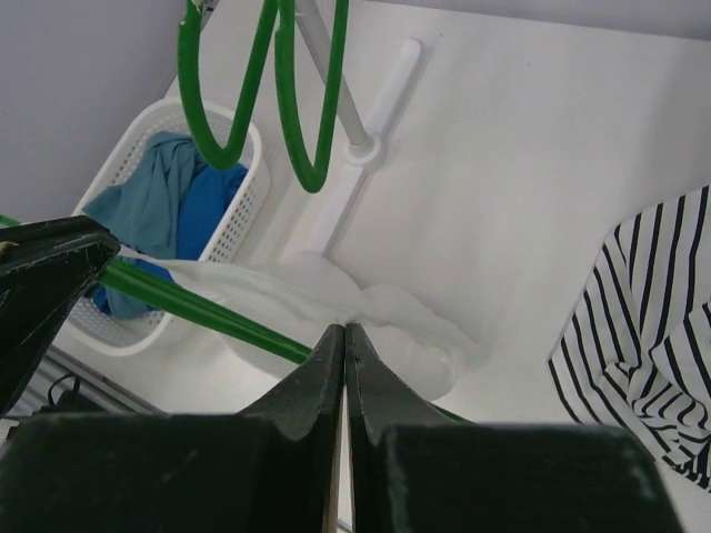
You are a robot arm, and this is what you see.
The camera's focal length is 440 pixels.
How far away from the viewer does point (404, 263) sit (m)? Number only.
0.556
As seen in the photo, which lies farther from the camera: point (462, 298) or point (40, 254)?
point (462, 298)
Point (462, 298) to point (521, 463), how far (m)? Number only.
0.506
